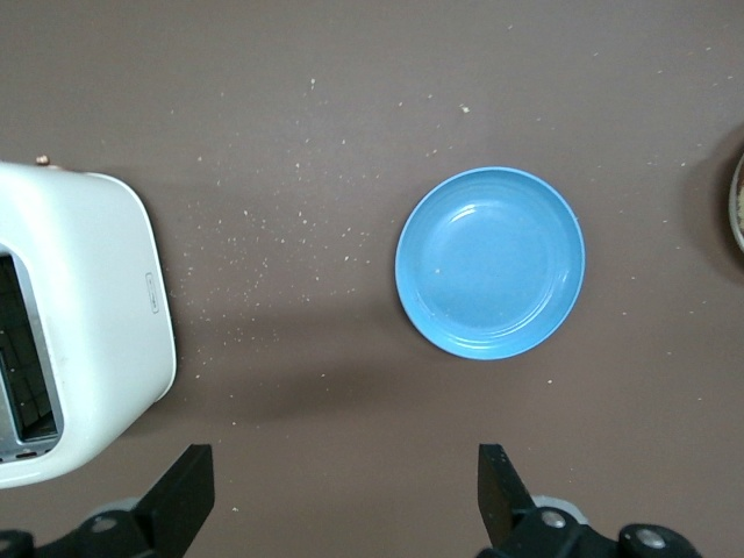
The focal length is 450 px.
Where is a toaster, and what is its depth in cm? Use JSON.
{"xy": [80, 326], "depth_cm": 30.1}
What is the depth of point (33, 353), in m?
0.328
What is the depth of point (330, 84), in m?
0.440
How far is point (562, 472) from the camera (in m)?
0.530
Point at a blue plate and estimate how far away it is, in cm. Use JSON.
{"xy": [491, 262], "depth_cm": 47.6}
